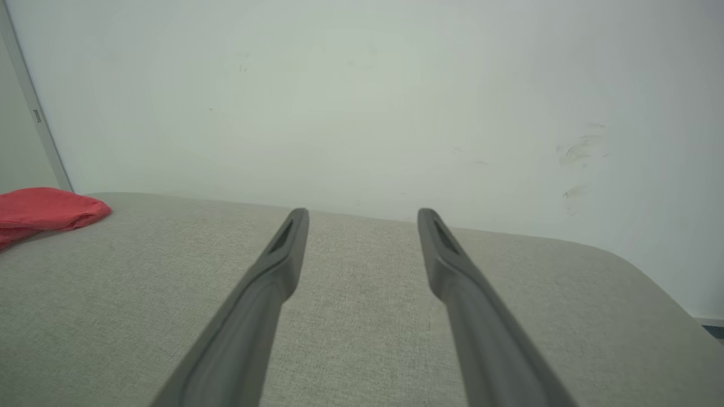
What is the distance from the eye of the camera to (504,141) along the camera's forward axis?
0.58m

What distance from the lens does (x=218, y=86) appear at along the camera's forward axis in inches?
25.61

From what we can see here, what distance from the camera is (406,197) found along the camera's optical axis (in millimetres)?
668

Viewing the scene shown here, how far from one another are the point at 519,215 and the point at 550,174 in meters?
0.11

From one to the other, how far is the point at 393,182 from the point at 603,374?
1.614 feet

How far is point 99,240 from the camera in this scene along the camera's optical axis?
389 mm

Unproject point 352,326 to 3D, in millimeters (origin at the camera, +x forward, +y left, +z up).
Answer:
(264, 7, -121)

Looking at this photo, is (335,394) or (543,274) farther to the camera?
(543,274)

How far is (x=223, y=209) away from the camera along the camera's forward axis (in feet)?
1.67

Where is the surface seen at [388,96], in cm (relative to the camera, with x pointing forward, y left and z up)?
(58.9, -6.2, 22.3)

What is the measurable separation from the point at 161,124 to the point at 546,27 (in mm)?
910

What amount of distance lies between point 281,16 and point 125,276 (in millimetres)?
551

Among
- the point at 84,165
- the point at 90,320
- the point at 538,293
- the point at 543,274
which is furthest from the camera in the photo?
the point at 84,165

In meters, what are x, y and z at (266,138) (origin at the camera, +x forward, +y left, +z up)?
(0.677, 0.231, 0.154)

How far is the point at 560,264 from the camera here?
378 mm

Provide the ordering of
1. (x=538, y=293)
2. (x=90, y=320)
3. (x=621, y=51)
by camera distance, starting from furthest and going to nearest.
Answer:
1. (x=621, y=51)
2. (x=538, y=293)
3. (x=90, y=320)

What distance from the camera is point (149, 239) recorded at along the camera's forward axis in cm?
39.2

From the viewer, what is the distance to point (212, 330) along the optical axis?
63 millimetres

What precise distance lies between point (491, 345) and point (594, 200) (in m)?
0.72

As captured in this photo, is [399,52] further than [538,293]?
Yes

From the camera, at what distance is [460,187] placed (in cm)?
63.3

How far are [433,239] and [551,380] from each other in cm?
4.5

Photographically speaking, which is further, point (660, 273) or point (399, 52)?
point (660, 273)
